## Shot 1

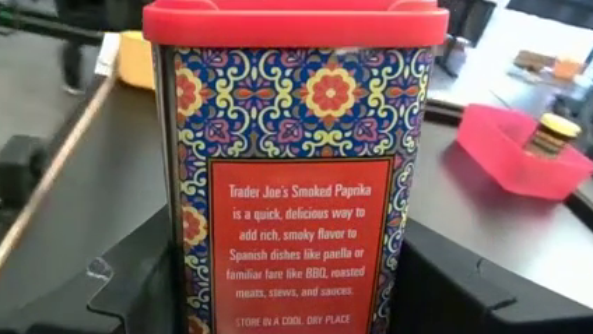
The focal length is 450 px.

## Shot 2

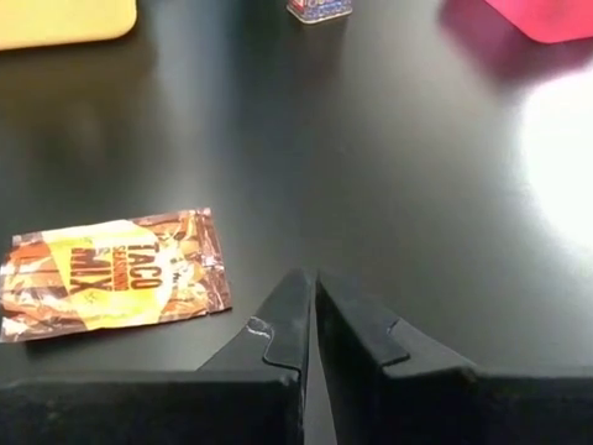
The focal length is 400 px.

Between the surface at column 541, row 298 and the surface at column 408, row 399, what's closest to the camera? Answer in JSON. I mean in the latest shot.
{"value": "surface at column 408, row 399"}
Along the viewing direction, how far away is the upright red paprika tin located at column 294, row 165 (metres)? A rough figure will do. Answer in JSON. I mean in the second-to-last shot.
{"value_m": 0.08}
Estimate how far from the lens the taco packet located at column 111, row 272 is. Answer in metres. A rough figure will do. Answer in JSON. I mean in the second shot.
{"value_m": 0.24}
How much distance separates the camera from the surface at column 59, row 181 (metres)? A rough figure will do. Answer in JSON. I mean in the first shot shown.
{"value_m": 0.43}
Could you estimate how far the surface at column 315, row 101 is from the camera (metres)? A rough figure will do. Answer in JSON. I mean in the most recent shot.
{"value_m": 0.36}
